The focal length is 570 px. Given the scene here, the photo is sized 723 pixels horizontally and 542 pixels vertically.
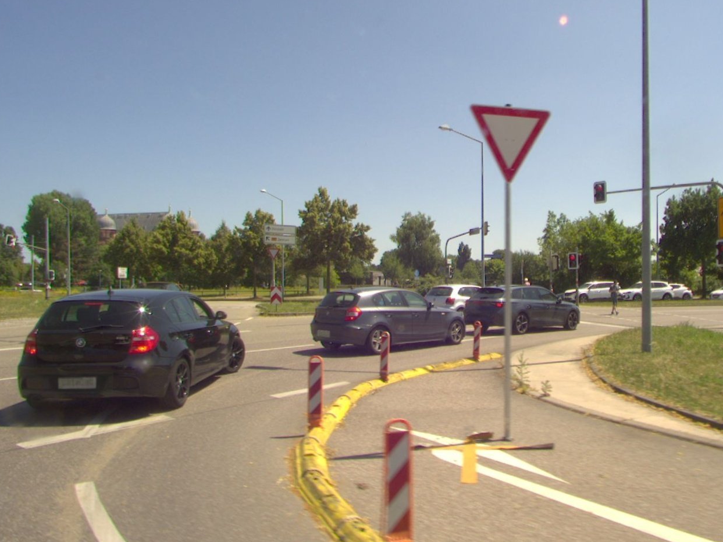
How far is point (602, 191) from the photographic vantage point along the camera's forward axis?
26067mm

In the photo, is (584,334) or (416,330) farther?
(584,334)

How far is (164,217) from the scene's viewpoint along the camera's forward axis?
66.3 meters

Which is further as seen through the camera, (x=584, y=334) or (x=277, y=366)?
(x=584, y=334)

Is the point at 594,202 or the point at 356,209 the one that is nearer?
the point at 594,202

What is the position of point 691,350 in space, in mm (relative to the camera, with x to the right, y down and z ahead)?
(7187, 1684, 11705)

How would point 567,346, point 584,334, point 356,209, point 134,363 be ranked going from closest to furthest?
point 134,363, point 567,346, point 584,334, point 356,209

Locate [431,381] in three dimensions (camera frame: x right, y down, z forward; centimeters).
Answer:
(111, 168, 892)

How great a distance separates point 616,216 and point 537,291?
34.8 feet

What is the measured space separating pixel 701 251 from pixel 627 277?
8711 mm

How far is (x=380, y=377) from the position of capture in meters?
8.73

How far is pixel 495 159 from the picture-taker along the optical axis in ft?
18.6

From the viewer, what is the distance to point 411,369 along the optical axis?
10.3 m

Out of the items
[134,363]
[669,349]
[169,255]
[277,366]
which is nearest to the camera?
[134,363]

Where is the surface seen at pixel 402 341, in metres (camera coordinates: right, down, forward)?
(0.94, 1.51, 12.71)

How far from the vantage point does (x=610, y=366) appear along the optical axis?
913 cm

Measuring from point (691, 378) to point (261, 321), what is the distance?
1615 cm

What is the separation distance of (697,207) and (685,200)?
1.93 meters

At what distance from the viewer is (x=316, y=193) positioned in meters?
56.2

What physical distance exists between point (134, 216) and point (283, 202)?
28.2 meters

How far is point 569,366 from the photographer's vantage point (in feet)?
33.1

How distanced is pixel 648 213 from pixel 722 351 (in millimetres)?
3679

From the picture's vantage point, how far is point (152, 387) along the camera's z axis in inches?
270
